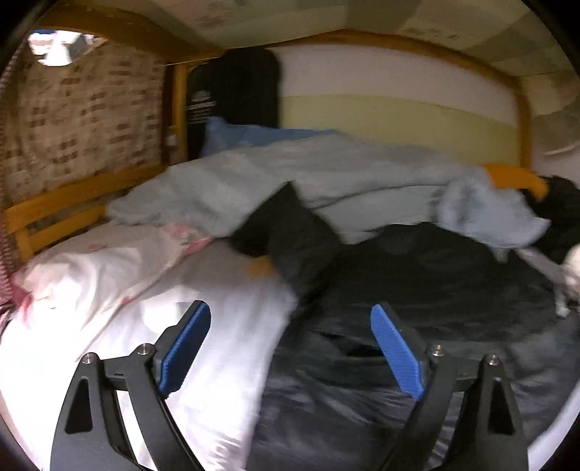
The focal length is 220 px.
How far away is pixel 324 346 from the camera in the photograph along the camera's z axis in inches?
9.80

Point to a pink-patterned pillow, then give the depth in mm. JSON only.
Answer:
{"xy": [108, 261], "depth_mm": 342}

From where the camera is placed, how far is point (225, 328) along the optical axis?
307 millimetres

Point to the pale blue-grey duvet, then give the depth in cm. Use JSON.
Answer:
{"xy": [290, 174], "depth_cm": 60.9}

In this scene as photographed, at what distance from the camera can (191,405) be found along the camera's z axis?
17.8cm

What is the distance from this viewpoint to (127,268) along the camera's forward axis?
37.7cm

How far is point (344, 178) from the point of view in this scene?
581mm

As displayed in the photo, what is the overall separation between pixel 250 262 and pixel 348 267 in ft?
0.752

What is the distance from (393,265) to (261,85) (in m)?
0.951

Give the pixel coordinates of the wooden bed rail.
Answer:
(54, 210)

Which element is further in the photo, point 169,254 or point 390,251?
point 169,254

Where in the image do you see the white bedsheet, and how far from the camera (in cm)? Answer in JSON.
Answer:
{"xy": [189, 290], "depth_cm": 40.1}

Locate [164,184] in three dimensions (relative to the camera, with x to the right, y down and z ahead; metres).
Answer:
(-0.428, -0.199, 0.666)

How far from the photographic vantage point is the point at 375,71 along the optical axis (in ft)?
2.540

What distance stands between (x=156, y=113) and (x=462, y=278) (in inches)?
50.17

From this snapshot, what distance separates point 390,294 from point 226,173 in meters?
0.563

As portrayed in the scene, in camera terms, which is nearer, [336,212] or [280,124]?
[336,212]

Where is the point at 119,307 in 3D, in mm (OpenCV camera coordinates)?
(-320, 123, 320)

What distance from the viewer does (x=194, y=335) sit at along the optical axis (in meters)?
0.085

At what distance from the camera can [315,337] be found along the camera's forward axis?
26.5 cm

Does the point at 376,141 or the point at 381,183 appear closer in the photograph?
the point at 381,183

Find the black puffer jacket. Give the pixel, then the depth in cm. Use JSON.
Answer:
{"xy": [416, 283], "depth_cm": 33.8}
